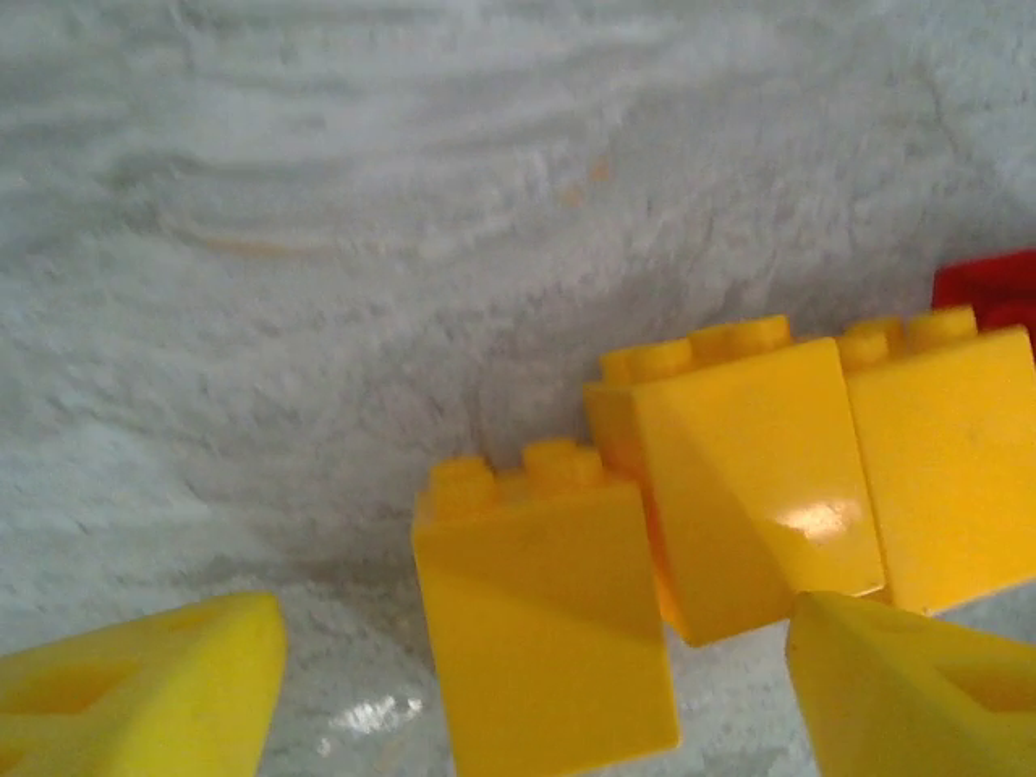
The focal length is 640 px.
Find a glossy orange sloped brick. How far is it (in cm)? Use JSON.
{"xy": [543, 633], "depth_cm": 8.7}
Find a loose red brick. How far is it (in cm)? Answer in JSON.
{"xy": [988, 292], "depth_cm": 11.8}
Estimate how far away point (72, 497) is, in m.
0.11
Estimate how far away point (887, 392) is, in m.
0.09
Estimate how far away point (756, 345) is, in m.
0.10
